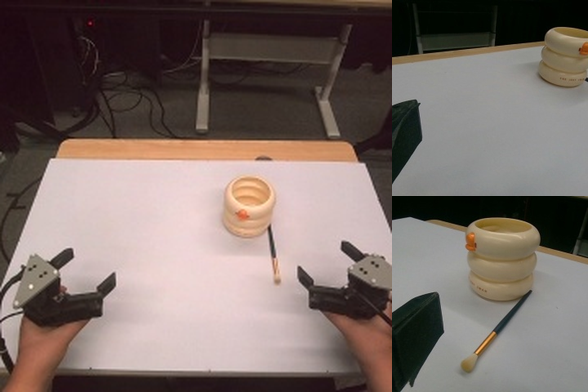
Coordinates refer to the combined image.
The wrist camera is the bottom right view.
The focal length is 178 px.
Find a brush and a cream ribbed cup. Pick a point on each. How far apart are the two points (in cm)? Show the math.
Brush: pixel (499, 329), depth ~ 20.9 cm
Cream ribbed cup: pixel (502, 257), depth ~ 21.7 cm
Offset across the image ~ 8.6 cm
Depth offset = 21.7 - 20.9 = 0.8 cm
Distance = sqrt(offset across the image**2 + depth offset**2) = sqrt(8.6**2 + 0.8**2) = 8.6 cm
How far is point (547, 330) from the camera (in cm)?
22.2
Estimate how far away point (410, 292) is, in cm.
26.5
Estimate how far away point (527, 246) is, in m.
0.220
